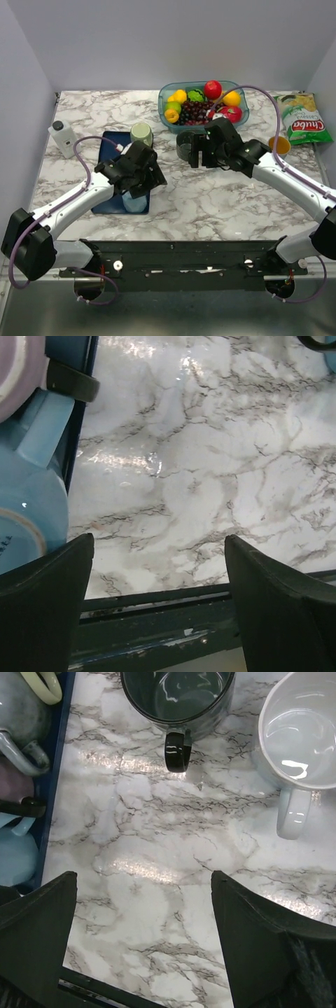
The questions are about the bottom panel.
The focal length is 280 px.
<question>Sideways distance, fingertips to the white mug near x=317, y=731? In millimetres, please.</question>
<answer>right: 165</answer>
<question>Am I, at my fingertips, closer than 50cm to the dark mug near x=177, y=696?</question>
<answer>yes</answer>
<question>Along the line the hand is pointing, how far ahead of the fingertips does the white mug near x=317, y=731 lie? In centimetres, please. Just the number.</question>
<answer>16.9</answer>
